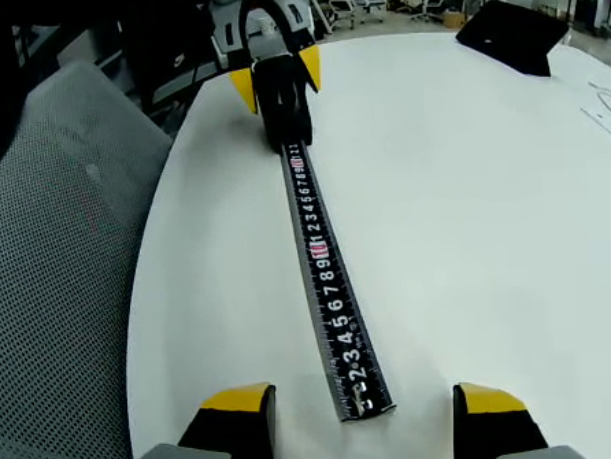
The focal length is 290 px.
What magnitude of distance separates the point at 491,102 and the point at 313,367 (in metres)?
0.35

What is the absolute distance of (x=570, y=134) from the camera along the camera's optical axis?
21.9 centimetres

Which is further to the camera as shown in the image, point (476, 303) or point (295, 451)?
point (476, 303)

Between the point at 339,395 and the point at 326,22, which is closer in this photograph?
the point at 339,395

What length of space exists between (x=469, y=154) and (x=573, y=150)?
0.14m

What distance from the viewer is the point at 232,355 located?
158 millimetres

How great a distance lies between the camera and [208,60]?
0.97 metres

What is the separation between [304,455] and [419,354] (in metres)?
0.08

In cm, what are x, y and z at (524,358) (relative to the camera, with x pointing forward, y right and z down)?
(11.1, 11.5, 6.9)

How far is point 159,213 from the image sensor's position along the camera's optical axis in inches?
10.67

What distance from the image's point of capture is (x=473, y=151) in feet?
0.74

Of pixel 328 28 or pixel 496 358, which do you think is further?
pixel 328 28

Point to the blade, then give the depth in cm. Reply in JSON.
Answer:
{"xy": [332, 292], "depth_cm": 15.7}

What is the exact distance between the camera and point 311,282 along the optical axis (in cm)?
16.7

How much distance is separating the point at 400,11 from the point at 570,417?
5.50 meters

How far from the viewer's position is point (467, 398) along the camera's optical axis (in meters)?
0.08

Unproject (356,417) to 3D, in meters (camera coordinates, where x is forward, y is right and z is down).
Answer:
(0.109, 0.020, 0.084)

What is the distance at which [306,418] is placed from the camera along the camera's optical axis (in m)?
0.13
